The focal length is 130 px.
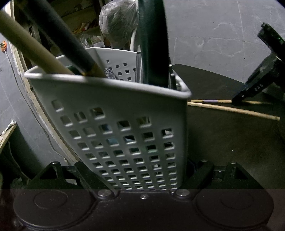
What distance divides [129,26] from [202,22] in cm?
37.4

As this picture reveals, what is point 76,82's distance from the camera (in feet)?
0.157

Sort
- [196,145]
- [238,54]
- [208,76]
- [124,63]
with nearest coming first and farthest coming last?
[124,63] → [196,145] → [238,54] → [208,76]

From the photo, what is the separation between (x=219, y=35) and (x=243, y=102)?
0.882ft

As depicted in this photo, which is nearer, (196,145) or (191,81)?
(196,145)

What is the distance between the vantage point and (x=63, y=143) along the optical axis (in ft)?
2.804

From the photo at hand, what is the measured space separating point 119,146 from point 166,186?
0.197 feet

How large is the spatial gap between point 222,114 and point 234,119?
28mm

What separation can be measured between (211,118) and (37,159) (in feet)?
3.844

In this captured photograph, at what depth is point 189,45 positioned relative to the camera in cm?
51.1

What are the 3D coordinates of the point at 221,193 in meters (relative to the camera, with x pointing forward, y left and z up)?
(0.052, -0.039, -0.036)

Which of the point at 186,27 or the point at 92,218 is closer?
the point at 92,218

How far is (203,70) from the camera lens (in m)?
0.494

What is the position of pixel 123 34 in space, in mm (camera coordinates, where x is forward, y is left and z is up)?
(586, 108, 466)

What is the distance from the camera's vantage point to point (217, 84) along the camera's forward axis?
36.7 centimetres

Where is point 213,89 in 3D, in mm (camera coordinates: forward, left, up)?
(343, -202, 96)

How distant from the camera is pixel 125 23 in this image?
534 mm

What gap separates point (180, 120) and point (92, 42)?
2159 mm

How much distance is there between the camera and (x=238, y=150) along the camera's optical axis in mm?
172

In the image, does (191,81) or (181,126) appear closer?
(181,126)

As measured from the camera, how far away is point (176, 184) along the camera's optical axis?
0.331ft

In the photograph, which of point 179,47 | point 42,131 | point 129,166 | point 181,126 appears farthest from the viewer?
point 42,131

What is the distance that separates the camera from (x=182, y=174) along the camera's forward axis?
93 millimetres
